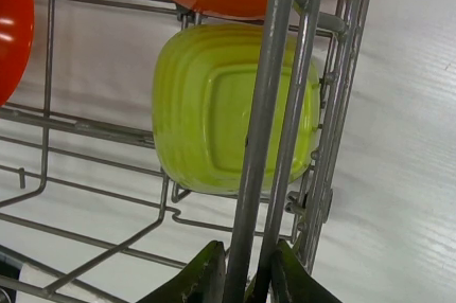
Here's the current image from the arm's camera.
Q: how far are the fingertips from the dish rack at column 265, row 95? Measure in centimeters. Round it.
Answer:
6 centimeters in a straight line.
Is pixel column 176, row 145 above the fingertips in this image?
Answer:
Yes.
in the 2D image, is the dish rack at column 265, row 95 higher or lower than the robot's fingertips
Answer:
In the 2D image, the dish rack at column 265, row 95 appears higher than the robot's fingertips.
